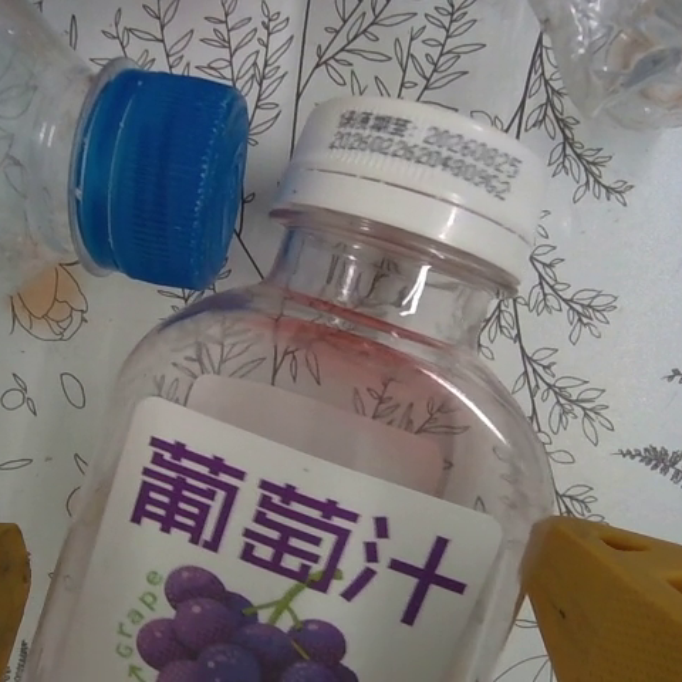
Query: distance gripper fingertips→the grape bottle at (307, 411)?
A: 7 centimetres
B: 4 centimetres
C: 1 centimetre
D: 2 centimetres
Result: B
